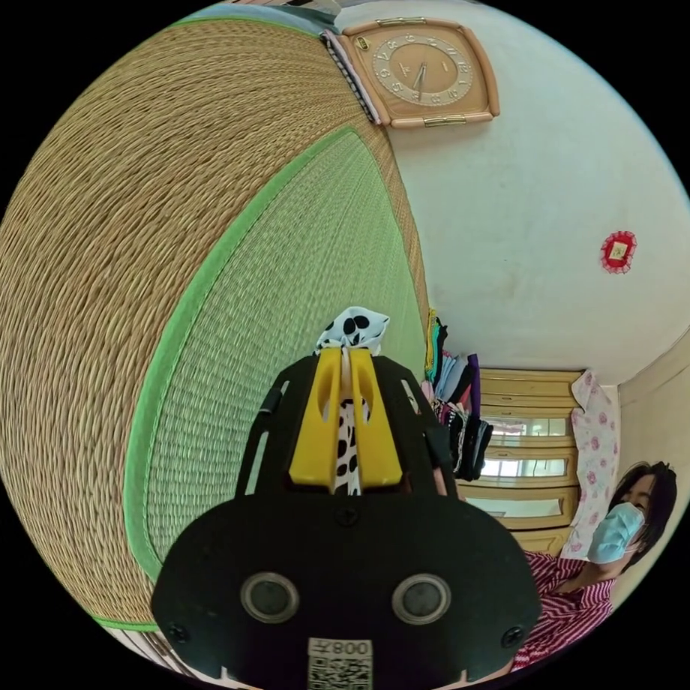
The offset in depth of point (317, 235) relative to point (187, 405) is 149 millimetres.
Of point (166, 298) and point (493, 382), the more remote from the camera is point (493, 382).
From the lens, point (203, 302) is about 135 millimetres away.
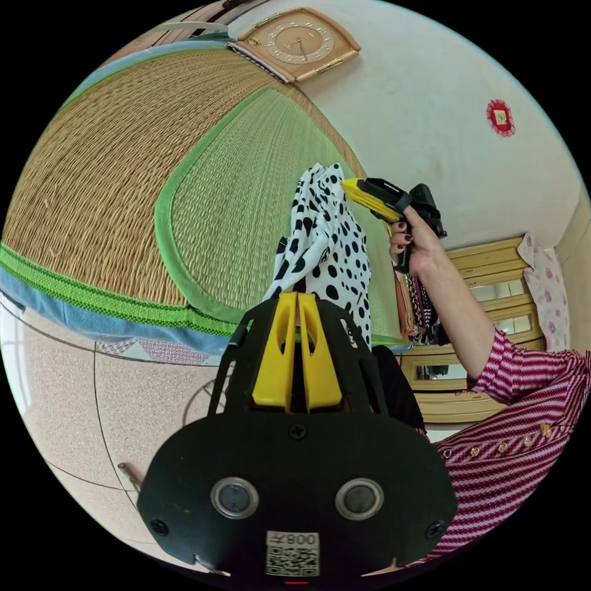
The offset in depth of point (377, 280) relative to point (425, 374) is -990 millimetres.
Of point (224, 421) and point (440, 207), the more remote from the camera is point (440, 207).
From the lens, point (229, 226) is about 201 millimetres away.
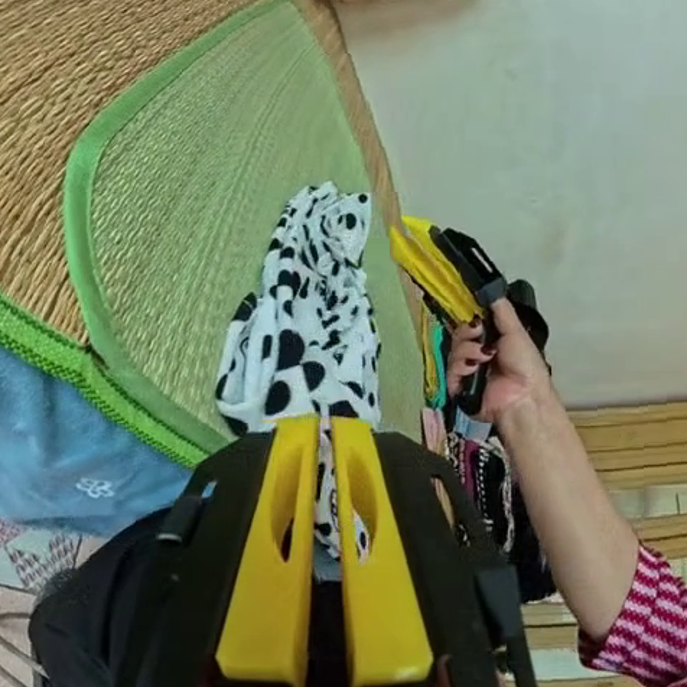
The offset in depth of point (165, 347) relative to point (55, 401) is 68 millimetres.
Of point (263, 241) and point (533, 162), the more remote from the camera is point (533, 162).
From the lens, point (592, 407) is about 2446 millimetres away.
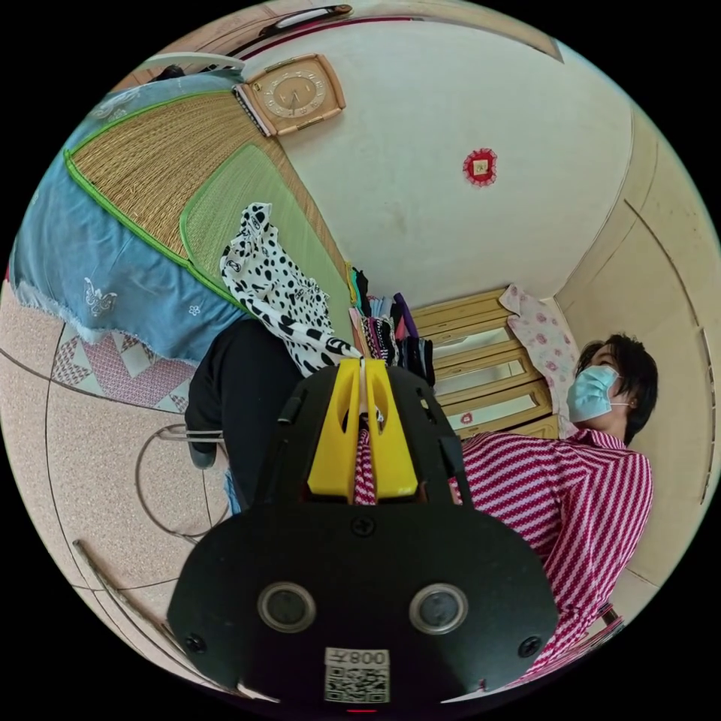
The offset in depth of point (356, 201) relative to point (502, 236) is -362 millimetres.
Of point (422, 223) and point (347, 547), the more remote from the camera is point (422, 223).
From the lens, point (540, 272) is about 2185 millimetres away.
